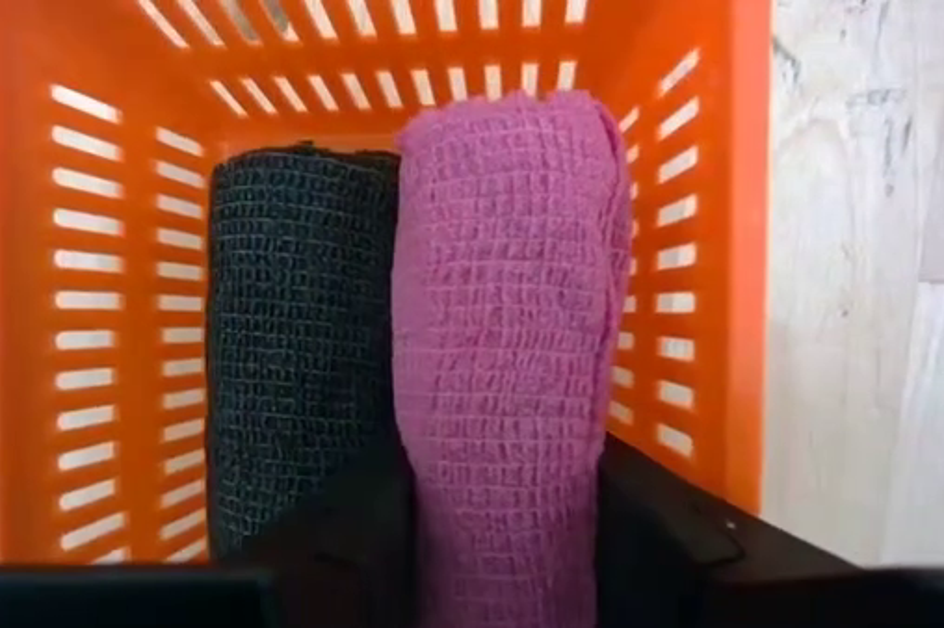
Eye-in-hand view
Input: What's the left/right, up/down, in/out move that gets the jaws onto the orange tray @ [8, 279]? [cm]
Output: 7.3cm left, 3.3cm up, 1.0cm back
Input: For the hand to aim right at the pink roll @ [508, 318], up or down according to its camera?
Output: up
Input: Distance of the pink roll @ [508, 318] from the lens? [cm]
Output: 8.1cm
